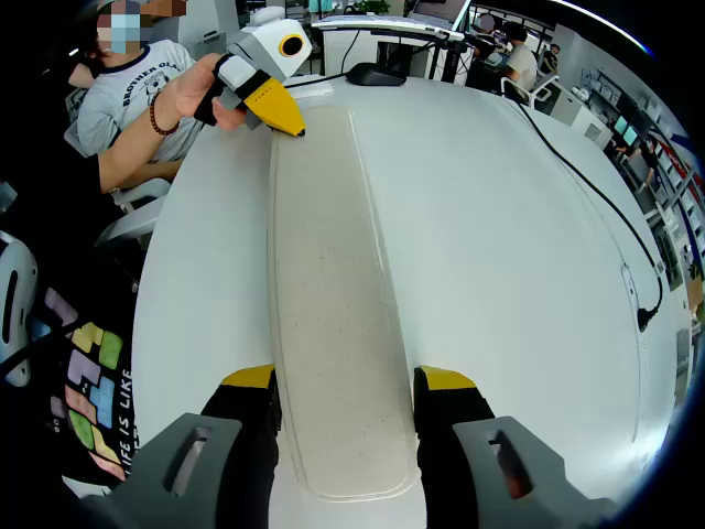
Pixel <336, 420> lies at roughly 8.0 centimeters from the camera.
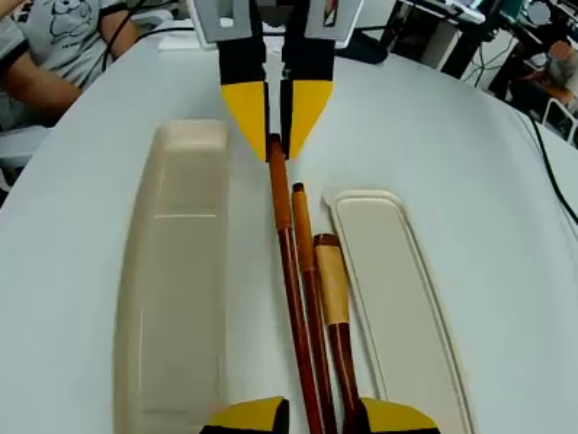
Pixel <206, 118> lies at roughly 23.8 centimeters from the camera.
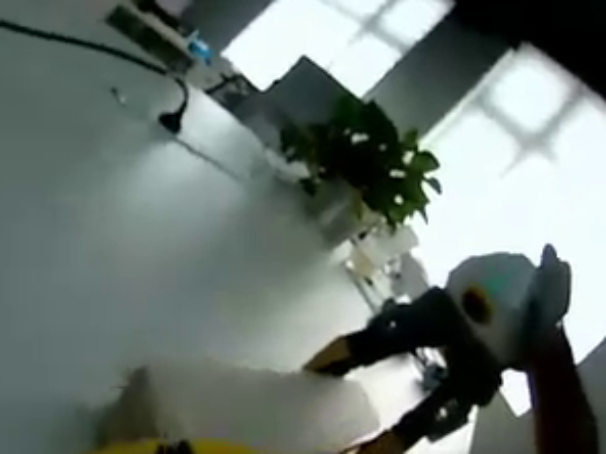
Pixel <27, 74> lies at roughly 30.2 centimeters from the camera.
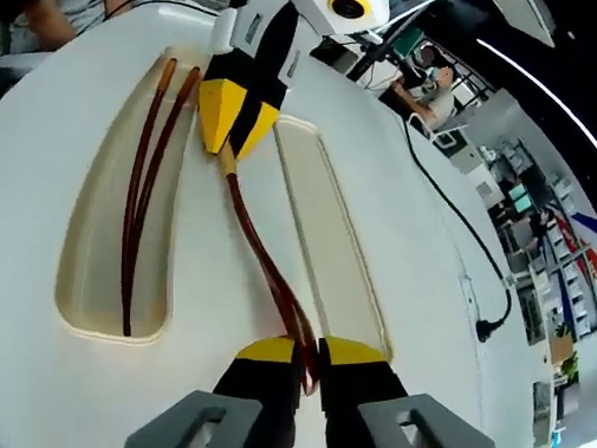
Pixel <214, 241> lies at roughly 13.6 centimeters from the camera.
